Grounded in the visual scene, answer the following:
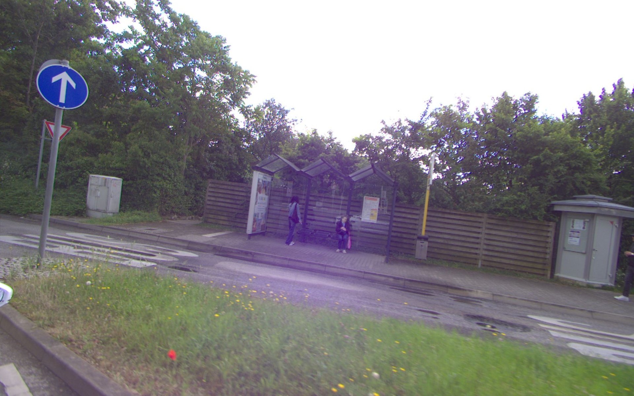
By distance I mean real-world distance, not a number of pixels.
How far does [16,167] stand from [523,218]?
19397mm

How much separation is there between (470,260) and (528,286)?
90.8 inches

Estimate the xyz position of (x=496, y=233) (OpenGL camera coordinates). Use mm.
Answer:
(6003, -865, -10958)

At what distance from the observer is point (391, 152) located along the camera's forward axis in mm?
11355

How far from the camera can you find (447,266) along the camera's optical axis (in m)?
10.4

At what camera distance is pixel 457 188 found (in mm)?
12461

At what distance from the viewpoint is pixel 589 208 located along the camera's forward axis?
32.1 ft

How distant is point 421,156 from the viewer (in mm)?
13716

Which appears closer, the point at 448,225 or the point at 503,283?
the point at 503,283

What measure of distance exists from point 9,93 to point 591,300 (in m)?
23.3

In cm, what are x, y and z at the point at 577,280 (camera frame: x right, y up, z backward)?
(801, -220, -1007)

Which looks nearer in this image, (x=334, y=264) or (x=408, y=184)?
(x=334, y=264)

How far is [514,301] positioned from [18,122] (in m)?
21.2

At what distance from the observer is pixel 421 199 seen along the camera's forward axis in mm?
11121

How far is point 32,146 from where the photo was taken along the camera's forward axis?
14938 mm

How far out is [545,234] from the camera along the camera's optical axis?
10.7 metres

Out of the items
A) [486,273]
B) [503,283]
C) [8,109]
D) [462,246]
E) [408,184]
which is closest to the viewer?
[503,283]

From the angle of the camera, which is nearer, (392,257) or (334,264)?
(334,264)

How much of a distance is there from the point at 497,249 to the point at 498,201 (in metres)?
1.60

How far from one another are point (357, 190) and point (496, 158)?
555cm

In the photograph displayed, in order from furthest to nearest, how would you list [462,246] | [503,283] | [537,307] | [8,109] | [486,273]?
[8,109], [462,246], [486,273], [503,283], [537,307]

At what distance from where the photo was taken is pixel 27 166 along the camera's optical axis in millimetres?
13195

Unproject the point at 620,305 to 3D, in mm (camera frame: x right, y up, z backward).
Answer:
(7359, -2313, -7933)
